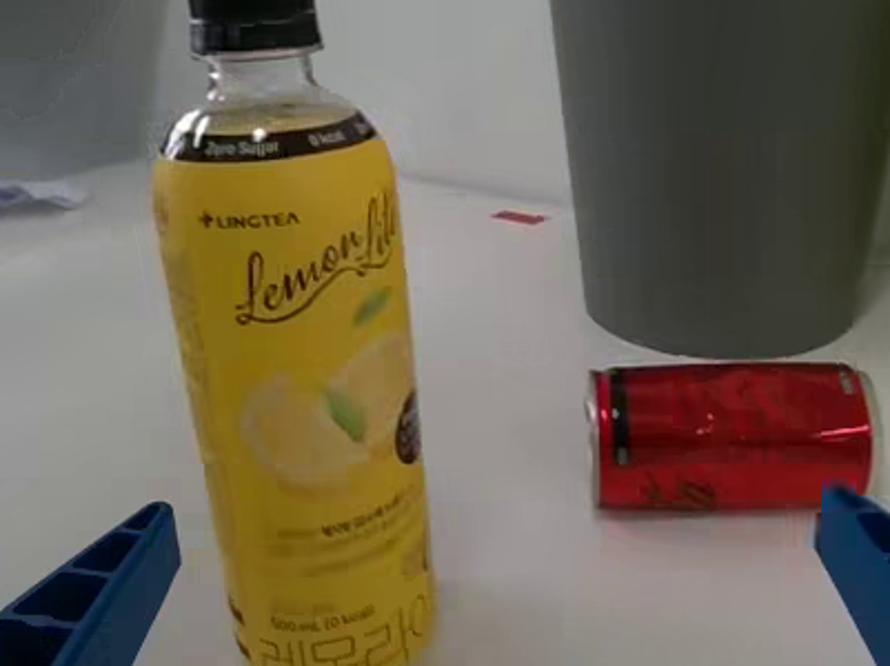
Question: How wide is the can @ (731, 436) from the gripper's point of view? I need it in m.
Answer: roughly 0.056 m

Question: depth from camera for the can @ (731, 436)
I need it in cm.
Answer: roughly 31.2 cm

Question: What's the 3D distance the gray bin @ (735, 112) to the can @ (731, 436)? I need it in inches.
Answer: roughly 6.3 in

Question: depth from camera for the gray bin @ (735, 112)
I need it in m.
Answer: roughly 0.399 m

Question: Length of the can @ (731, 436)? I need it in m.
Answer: roughly 0.099 m

